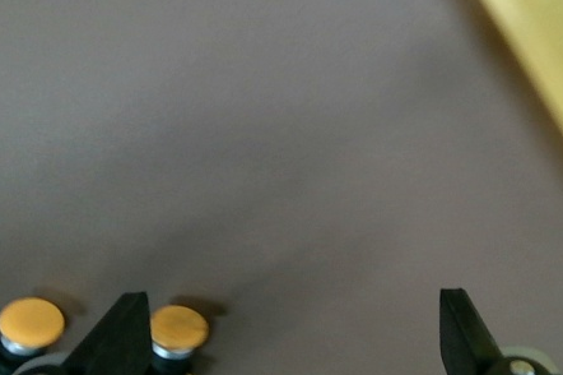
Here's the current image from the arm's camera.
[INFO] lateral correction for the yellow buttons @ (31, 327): Left.
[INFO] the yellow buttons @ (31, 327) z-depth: 31.5 cm.
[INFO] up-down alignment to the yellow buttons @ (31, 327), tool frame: Down 9.1 cm.
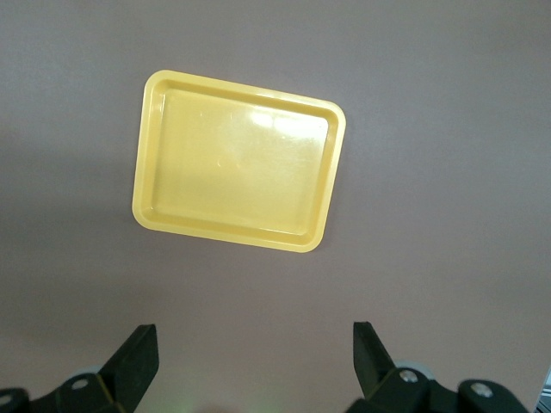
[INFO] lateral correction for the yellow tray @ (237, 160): Left.
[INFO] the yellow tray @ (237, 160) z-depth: 58.6 cm.
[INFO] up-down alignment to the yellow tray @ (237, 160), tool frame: Up 9.3 cm.
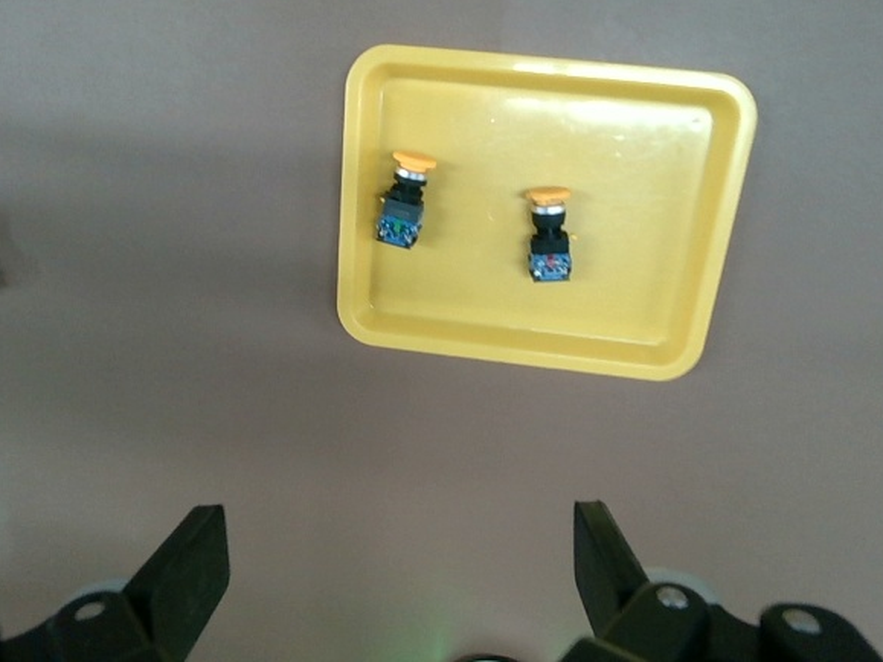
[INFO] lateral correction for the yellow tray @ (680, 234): Right.
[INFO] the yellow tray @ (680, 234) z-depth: 52.4 cm.
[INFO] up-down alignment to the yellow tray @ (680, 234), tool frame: Up 7.4 cm.
